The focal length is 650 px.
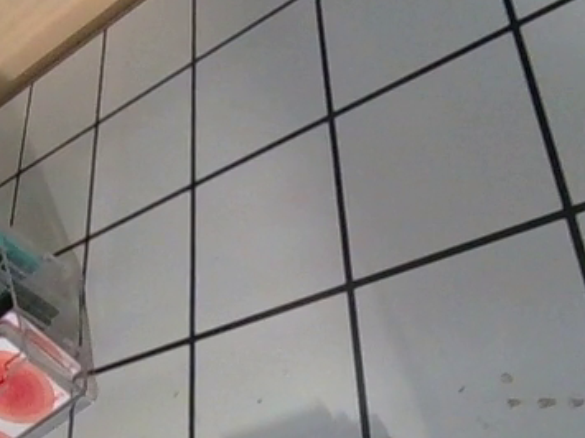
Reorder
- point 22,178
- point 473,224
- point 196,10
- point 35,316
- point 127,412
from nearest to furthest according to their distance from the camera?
point 473,224, point 127,412, point 35,316, point 196,10, point 22,178

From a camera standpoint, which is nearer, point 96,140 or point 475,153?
point 475,153

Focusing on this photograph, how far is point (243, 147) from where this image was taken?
1.268 ft

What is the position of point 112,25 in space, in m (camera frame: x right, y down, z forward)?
(-0.147, -0.157, 0.543)

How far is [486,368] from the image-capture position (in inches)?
9.80

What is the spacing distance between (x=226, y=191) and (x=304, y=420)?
0.148m

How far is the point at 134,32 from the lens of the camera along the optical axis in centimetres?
51.8

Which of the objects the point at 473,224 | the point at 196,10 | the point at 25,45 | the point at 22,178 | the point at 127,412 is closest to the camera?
the point at 473,224

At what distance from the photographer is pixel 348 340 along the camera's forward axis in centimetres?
29.1

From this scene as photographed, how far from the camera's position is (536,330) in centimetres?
24.4

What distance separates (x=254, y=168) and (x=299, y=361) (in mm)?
121

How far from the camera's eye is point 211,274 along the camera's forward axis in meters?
0.361

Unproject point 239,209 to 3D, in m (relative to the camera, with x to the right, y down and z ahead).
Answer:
(-0.030, -0.004, 0.368)

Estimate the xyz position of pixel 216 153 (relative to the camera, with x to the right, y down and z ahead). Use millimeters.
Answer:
(-46, -39, 399)

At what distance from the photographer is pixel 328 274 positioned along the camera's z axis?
0.312m

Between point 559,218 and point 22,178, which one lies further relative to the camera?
point 22,178

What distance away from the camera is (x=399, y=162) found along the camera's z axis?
0.315m

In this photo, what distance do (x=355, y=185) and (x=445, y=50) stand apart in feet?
0.258

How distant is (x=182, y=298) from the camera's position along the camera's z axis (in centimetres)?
36.7

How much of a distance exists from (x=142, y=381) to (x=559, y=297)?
0.744ft

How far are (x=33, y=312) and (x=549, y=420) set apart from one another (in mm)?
292

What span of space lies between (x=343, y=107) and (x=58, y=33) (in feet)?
1.182

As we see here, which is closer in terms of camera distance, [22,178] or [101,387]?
[101,387]
